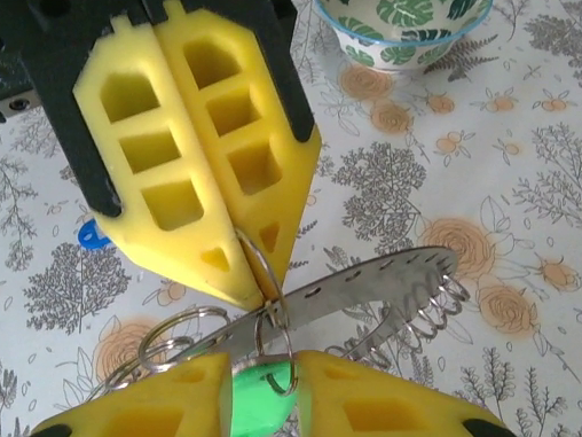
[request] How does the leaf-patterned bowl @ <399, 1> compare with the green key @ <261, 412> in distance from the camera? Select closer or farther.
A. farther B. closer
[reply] A
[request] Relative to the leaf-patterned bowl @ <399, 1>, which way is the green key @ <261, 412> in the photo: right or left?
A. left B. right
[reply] A
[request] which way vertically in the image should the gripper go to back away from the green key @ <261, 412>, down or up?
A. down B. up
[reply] B
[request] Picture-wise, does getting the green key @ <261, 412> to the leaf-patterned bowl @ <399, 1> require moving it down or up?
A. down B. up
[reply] B
